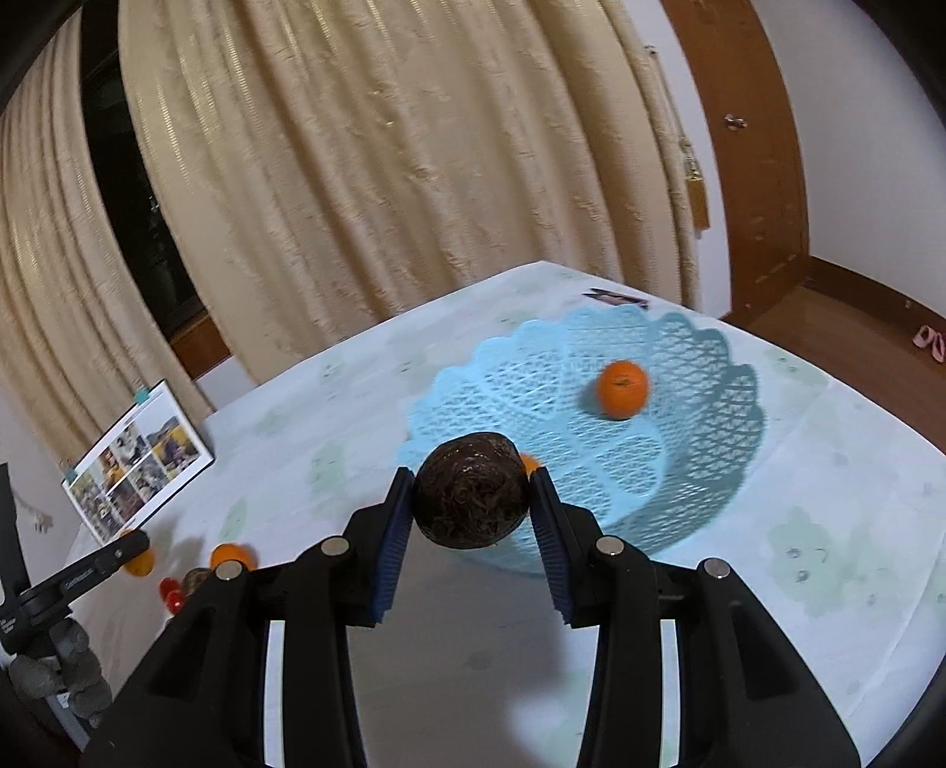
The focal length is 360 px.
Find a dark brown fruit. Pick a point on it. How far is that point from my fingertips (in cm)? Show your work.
Where the fingertips would meet: at (471, 487), depth: about 12.9 cm
Dark brown fruit: at (471, 489), depth: about 10.6 cm
Forward = object depth - fingertip depth = 10.6 - 12.9 = -2.3 cm
Right of the fingertips: about 0.0 cm
Down from the fingertips: about -0.6 cm
Distance = sqrt(forward^2 + right^2 + down^2) = sqrt((-2.3)^2 + 0.0^2 + (-0.6)^2) = 2.4 cm
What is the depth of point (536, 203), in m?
0.713
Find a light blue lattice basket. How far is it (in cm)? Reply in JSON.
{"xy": [655, 475], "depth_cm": 19.1}
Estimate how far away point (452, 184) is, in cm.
70.9
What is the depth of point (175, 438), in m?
0.392
